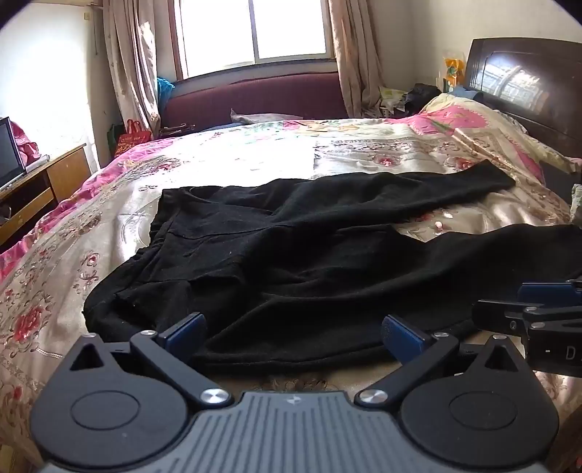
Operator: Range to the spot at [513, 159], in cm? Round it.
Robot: 58cm.
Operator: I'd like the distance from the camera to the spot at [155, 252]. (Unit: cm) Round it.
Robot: 35cm.
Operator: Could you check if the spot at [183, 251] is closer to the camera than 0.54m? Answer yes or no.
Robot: Yes.
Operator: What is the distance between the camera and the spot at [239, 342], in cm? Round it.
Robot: 23cm.
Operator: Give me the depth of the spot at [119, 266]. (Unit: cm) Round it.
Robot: 34cm.
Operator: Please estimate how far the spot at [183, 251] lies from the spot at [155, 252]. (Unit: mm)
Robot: 42mm.
